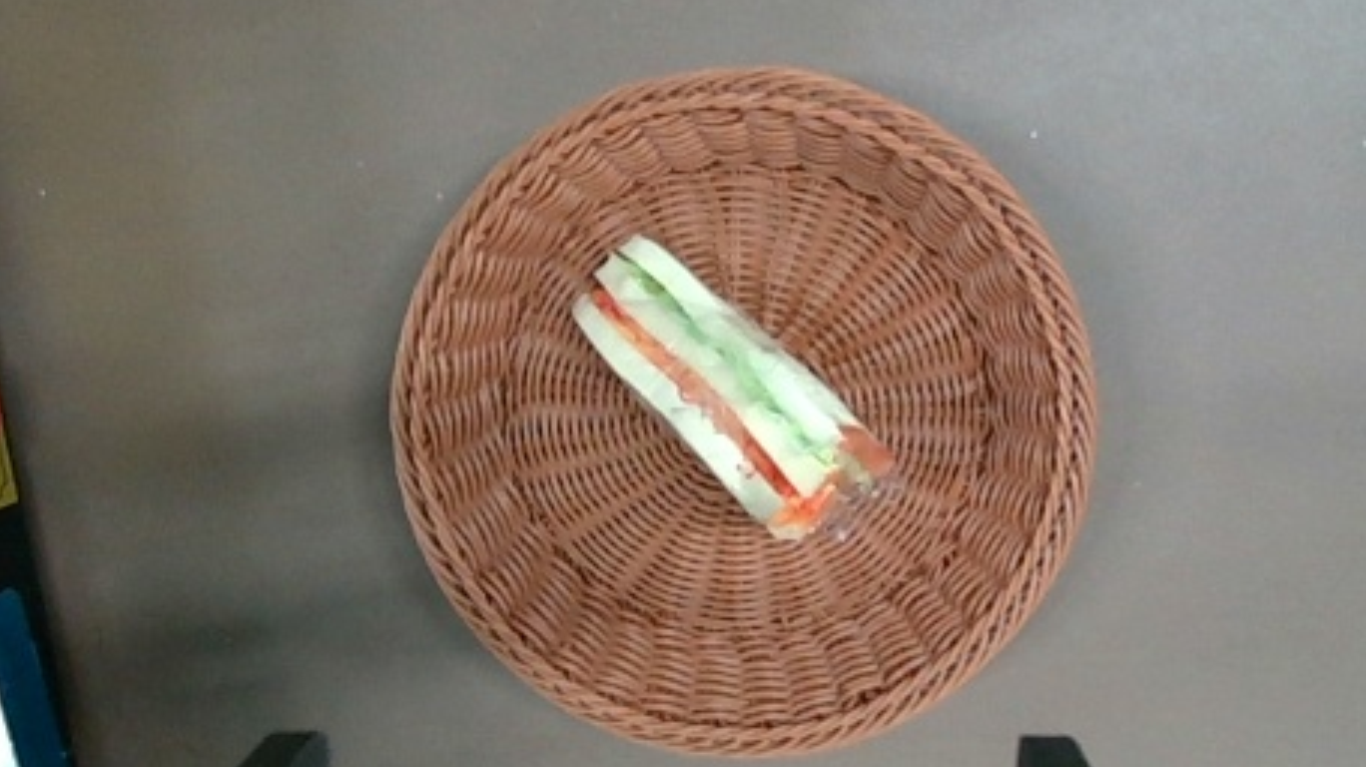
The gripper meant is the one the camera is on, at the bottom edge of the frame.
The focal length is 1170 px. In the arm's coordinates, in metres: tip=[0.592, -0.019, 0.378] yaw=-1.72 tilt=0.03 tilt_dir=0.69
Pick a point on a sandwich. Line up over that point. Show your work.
Sandwich: pixel (726, 390)
Spot straight below the gripper: (749, 405)
Offset right in the picture ≈ -0.010 m
Offset up in the picture ≈ 0.005 m
Picture right, in the arm's axes = (cos(yaw), sin(yaw)) = (cos(-1.72), sin(-1.72)) = (-0.149, -0.989)
Picture up, in the arm's axes = (-sin(yaw), cos(yaw)) = (0.989, -0.149)
Move = offset right · picture right + offset up · picture up = -0.010 · (-0.149, -0.989) + 0.005 · (0.989, -0.149) = (0.006, 0.009) m
Goal = tip + move = (0.592, -0.019) + (0.006, 0.009) = (0.598, -0.010) m
Length of the move = √(0.006² + 0.009²) = 0.011 m
Lined up before moving (within 0.02 m)? 0.011 < 0.02, so yes
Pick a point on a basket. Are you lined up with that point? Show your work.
Basket: pixel (492, 546)
Spot straight below the gripper: (749, 405)
Offset right in the picture ≈ -0.118 m
Offset up in the picture ≈ -0.072 m
Picture right, in the arm's axes = (cos(yaw), sin(yaw)) = (cos(-1.72), sin(-1.72)) = (-0.149, -0.989)
Picture up, in the arm's axes = (-sin(yaw), cos(yaw)) = (0.989, -0.149)
Move = offset right · picture right + offset up · picture up = -0.118 · (-0.149, -0.989) + (-0.072) · (0.989, -0.149) = (-0.054, 0.127) m
Goal = tip + move = (0.592, -0.019) + (-0.054, 0.127) = (0.538, 0.108) m
Length of the move = √((-0.054)² + 0.127²) = 0.138 m
Lined up (within 0.02 m)? 0.138 ≥ 0.02, so no
